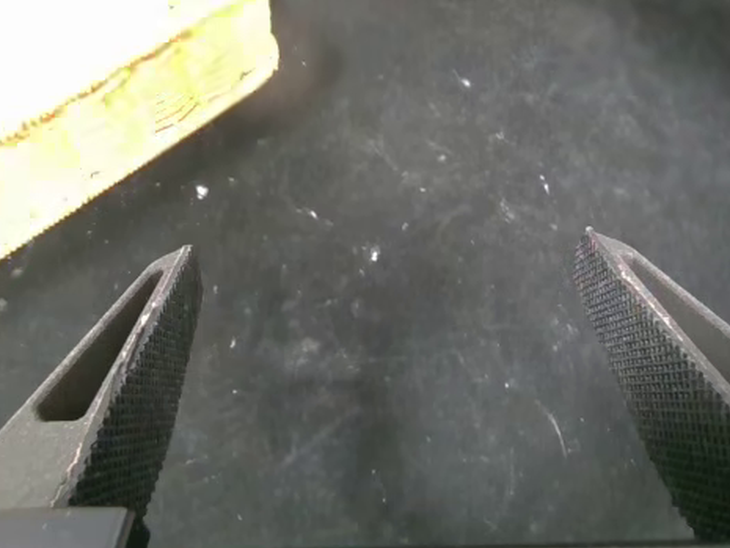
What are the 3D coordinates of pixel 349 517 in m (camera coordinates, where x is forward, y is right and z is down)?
(0.204, -0.006, 0.098)

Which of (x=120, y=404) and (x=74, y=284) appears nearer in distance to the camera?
(x=120, y=404)

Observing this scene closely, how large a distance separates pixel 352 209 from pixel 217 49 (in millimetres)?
97

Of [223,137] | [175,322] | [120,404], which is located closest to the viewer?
[120,404]

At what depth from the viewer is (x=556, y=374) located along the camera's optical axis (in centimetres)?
23.5

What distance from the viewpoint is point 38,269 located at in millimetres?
227

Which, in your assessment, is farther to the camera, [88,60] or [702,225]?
[702,225]

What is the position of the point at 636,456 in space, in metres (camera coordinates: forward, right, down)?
(0.226, 0.120, 0.080)

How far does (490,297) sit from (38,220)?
21.4 cm

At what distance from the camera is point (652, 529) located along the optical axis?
0.708 feet

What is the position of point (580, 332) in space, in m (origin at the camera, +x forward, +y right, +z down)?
(0.244, 0.102, 0.028)

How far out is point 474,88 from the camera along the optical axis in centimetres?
28.9

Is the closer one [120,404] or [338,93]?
[120,404]

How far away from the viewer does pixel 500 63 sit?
0.298 metres

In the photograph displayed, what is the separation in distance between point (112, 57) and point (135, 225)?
0.254ft

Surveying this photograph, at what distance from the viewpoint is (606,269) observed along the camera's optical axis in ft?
0.348

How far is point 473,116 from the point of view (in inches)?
11.10

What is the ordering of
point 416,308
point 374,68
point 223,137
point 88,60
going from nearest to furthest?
point 88,60
point 416,308
point 223,137
point 374,68

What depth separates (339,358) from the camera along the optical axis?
0.227 m

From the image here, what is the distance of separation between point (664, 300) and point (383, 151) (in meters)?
0.191

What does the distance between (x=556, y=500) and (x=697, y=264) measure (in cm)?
14.3

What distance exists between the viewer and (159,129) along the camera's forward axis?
241mm

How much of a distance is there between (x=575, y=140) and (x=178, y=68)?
0.210 metres
